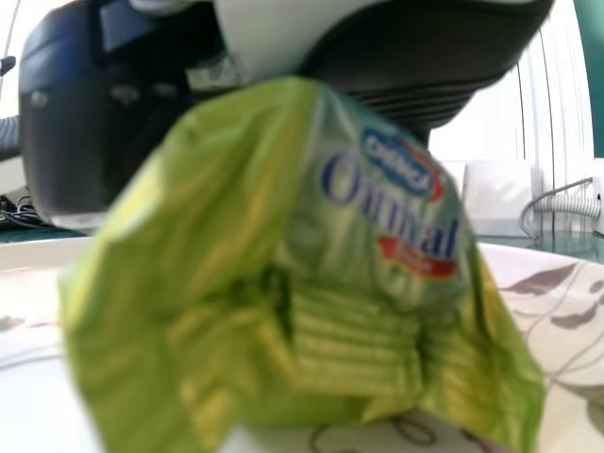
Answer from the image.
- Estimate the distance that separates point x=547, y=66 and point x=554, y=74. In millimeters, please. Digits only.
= 15
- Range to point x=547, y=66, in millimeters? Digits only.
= 438
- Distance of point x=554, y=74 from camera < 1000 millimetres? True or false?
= true
